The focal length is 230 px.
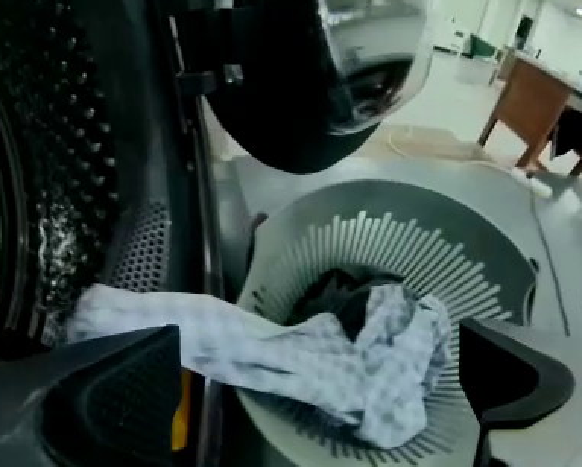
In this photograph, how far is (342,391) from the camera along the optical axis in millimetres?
217

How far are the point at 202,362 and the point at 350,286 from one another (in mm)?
290

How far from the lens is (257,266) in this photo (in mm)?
264

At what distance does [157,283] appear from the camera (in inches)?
7.47

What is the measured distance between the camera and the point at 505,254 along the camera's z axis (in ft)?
0.720

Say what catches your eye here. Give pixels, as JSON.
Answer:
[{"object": "cloth", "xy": [335, 359]}]

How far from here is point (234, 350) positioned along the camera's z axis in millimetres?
172

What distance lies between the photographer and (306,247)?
0.339 meters

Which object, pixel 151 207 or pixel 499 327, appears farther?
pixel 151 207

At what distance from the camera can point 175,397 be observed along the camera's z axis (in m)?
0.088

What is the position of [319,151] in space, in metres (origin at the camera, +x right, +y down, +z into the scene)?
(0.041, -0.121, 0.323)

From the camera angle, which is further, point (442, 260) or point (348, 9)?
point (442, 260)

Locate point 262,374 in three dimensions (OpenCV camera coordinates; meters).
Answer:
(-0.026, 0.117, 0.179)

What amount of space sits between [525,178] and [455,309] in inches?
31.90

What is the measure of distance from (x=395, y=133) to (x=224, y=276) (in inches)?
47.32

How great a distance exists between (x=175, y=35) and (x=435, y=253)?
1.364 ft

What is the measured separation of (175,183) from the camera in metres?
0.200

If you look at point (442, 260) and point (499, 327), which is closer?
point (499, 327)
